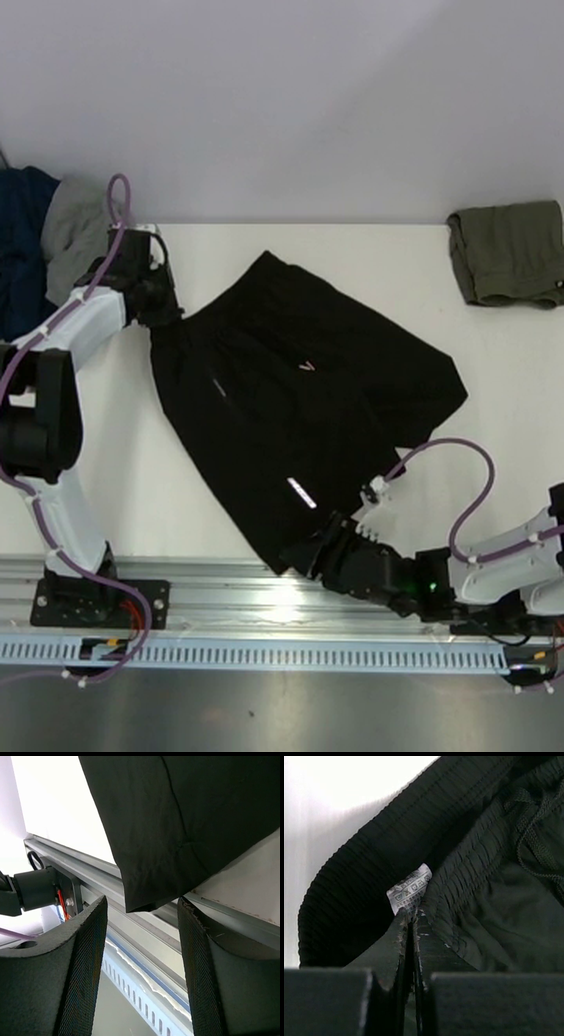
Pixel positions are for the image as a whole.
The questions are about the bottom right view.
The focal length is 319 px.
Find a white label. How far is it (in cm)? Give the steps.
Position in the image: (409, 888)
Opposite edges: (390, 905), (431, 873)
Size in pixels = sqrt((431 - 390)^2 + (905 - 873)^2) = 52 px
Physical size ≈ 3.0 cm
Distance from the camera = focal length * physical size / size in pixels = 319 * 3.0 / 52 = 18.4 cm
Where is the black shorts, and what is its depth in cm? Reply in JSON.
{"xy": [541, 923], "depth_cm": 21.4}
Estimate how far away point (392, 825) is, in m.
0.190
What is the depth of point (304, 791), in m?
0.192
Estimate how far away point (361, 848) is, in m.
0.180
